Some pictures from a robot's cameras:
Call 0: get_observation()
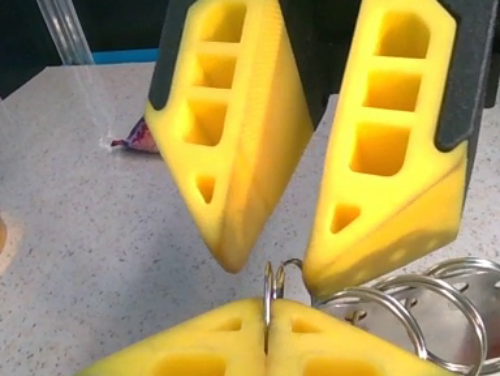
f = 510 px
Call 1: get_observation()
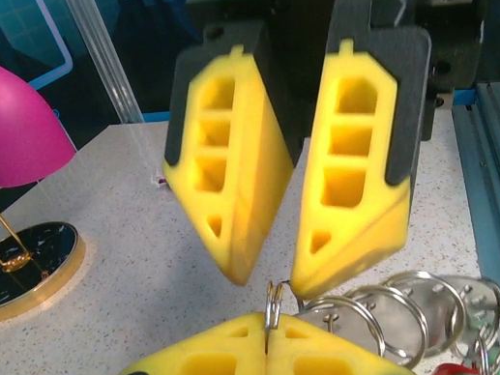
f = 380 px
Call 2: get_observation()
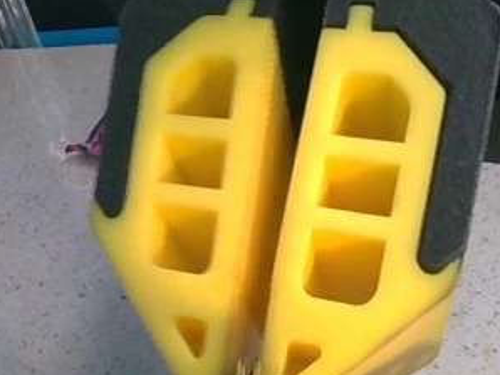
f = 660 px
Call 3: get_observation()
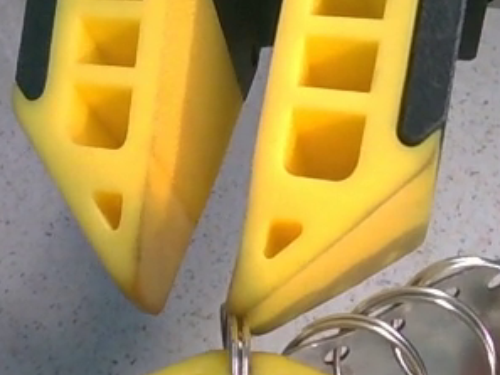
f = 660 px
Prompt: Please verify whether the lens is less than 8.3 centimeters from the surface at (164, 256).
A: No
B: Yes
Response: A

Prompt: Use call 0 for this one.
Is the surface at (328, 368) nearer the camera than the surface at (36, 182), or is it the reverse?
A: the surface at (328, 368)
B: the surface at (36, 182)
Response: A

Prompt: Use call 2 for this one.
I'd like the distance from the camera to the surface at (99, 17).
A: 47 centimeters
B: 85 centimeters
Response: B

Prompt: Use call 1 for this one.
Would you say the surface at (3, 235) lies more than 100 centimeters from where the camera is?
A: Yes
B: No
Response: B

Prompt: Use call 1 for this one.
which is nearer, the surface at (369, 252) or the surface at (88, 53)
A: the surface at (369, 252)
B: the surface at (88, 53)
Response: A

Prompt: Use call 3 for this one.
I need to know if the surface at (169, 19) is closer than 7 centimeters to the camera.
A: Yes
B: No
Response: B

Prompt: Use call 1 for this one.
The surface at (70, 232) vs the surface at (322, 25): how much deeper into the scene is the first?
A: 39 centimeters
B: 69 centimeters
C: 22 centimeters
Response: A

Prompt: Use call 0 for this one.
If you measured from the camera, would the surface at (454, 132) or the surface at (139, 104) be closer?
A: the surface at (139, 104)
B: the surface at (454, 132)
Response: B

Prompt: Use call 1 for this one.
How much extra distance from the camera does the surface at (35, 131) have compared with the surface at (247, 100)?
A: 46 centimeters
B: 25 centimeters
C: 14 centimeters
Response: B

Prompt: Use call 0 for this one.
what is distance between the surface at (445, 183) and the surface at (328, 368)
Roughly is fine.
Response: 4 centimeters

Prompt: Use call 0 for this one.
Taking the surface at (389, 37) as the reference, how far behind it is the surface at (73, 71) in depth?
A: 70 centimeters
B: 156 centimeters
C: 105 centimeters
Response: A

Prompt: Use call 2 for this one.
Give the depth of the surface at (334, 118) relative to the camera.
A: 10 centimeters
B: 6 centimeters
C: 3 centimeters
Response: A

